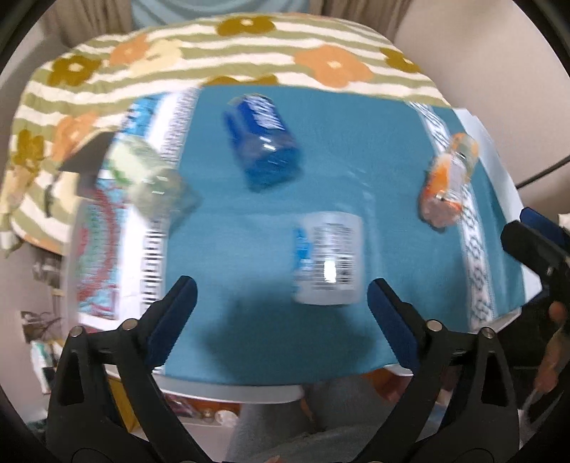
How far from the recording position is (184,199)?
235 millimetres

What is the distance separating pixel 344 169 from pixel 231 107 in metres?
0.154

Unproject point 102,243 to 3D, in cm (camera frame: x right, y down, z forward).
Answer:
(-22.7, 3.1, 20.5)

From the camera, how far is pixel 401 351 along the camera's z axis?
0.069 m

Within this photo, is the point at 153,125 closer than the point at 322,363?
No

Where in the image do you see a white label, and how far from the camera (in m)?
(328, 258), 0.166 m

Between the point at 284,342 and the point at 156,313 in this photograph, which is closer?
the point at 156,313

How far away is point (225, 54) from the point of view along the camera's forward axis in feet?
1.994

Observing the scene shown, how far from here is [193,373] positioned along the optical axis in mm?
171

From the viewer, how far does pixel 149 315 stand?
7.1 centimetres

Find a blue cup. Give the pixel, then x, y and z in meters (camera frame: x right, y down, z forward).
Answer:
(264, 150), at (-0.018, -0.064, 0.196)

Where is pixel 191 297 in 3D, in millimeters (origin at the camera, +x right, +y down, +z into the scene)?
(-47, 41, 102)

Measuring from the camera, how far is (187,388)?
15.2 cm

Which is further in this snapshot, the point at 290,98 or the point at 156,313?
the point at 290,98

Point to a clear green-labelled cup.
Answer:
[150,178]

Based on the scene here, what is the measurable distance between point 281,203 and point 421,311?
216 mm

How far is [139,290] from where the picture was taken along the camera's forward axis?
197 millimetres

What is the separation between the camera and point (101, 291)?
0.186 metres

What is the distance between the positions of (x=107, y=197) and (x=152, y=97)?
193 mm

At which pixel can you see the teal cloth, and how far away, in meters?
(356,142), 0.280 meters

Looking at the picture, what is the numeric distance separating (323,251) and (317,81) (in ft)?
2.042

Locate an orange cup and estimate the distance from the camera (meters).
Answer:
[445, 185], 0.207 meters
